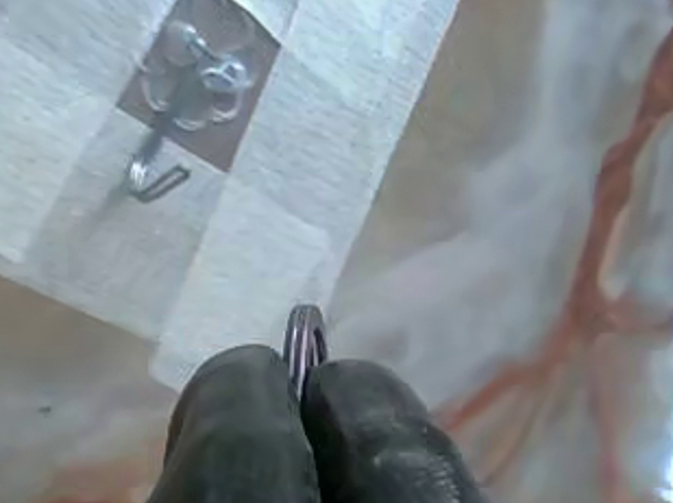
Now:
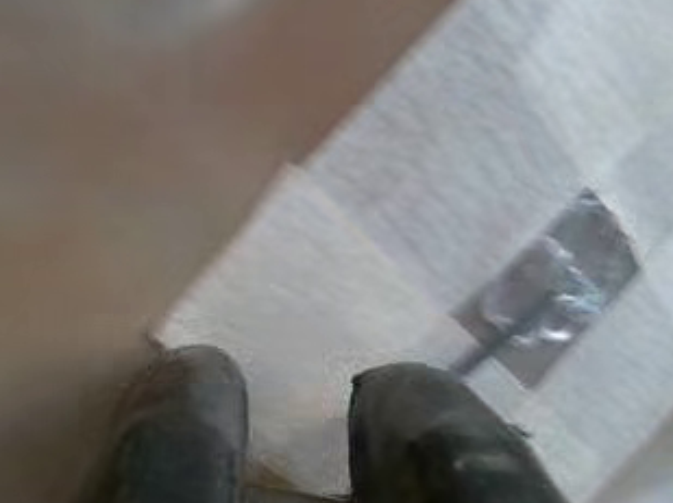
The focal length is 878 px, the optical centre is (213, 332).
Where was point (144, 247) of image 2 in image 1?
out of view
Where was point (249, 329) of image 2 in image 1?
out of view
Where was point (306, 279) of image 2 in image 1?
out of view
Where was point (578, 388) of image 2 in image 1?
[273, 164]
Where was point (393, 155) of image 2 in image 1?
out of view
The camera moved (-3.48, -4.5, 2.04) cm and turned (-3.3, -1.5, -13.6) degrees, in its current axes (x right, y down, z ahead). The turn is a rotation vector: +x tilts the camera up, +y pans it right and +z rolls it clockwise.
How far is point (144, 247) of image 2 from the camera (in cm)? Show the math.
In image 1: out of view, so can't triangulate
Estimated depth ~ 9.8 cm
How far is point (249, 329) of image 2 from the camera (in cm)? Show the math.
In image 1: out of view, so can't triangulate
Estimated depth ~ 10.9 cm
